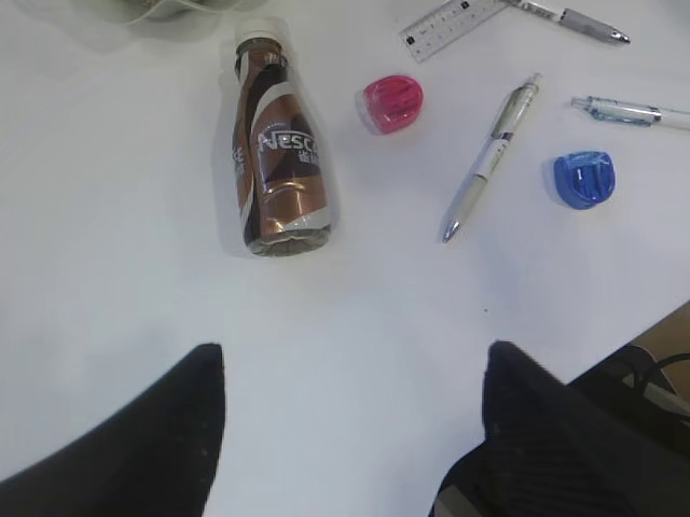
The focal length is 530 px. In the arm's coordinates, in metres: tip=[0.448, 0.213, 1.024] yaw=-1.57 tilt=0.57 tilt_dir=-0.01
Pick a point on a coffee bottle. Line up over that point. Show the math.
Coffee bottle: pixel (281, 193)
Going straight down, the gripper lands at: (347, 361)
Gap right in the image ≈ -0.043 m
Gap up in the image ≈ 0.103 m
Image right, in the arm's axes = (cos(yaw), sin(yaw)) = (cos(-1.57), sin(-1.57)) = (0.001, -1.000)
Image up, in the arm's axes = (-sin(yaw), cos(yaw)) = (1.000, 0.001)
Move = gap right × image right + gap up × image up = -0.043 × (0.001, -1.000) + 0.103 × (1.000, 0.001) = (0.103, 0.043) m
Target = tip + move = (0.448, 0.213) + (0.103, 0.043) = (0.551, 0.256) m
Distance to move = √(0.103² + 0.043²) = 0.112 m
Already lined up (within 0.02 m)? 0.112 ≥ 0.02, so no
